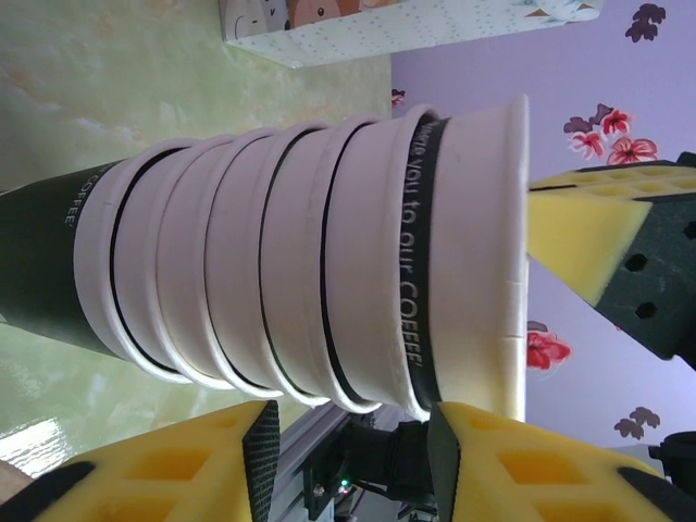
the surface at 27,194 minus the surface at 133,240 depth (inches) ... 1.5
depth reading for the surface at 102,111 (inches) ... 9.3
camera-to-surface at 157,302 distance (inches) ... 4.5
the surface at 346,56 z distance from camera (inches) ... 14.7
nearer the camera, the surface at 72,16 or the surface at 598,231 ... surface at 598,231
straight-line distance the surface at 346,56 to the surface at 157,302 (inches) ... 12.8
